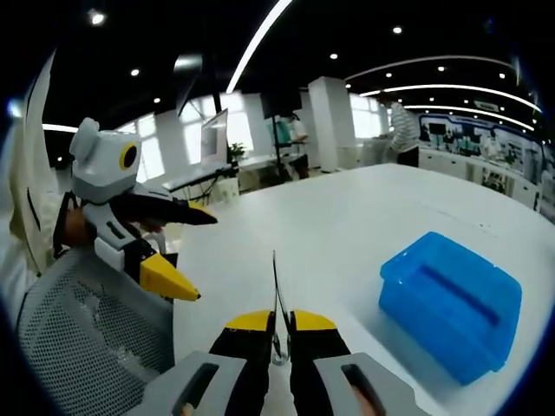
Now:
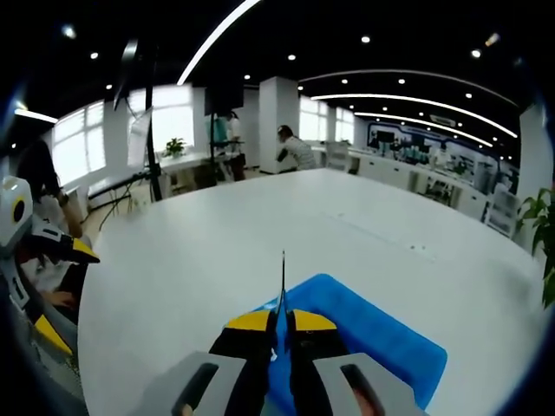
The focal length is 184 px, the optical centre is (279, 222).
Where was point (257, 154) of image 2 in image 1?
[317, 155]
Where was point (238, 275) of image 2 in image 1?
[354, 245]
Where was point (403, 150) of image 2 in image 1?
[456, 142]
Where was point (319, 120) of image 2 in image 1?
[371, 116]
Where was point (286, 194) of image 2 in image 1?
[368, 185]
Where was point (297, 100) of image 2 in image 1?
[347, 99]
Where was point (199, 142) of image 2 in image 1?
[258, 146]
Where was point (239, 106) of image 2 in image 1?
[299, 107]
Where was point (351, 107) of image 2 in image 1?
[400, 101]
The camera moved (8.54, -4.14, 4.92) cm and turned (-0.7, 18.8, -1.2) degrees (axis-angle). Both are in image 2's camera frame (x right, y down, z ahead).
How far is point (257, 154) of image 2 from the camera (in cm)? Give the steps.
In image 1: (317, 155)
Lens distortion: small
With the camera's turn undone = (317, 155) rotated by (0.7, -18.8, 1.2) degrees = (257, 154)
Shift in x = 257 - 257 = 0 px, too small to triangulate
Depth ≈ 479.1 cm
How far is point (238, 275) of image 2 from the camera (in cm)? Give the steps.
In image 1: (354, 245)
Lens distortion: too large to triangulate
Depth ≈ 25.5 cm
